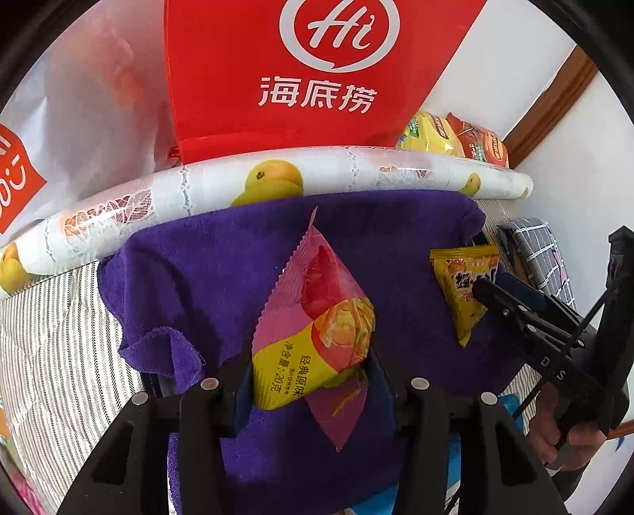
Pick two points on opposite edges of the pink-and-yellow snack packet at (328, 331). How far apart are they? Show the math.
Actual size ≈ 4.6 cm
Opposite edges: (268, 300), (367, 351)
Size in pixels = sqrt((367 - 268)^2 + (351 - 300)^2) = 111 px
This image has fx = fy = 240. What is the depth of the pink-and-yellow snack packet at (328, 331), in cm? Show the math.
Depth = focal length * actual size / size in pixels = 240 * 4.6 / 111 = 9.9 cm
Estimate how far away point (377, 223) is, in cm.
20.8
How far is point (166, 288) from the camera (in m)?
0.138
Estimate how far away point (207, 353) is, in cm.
14.1
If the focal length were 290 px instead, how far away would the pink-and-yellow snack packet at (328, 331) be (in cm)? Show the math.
Depth = focal length * actual size / size in pixels = 290 * 4.6 / 111 = 12.0 cm
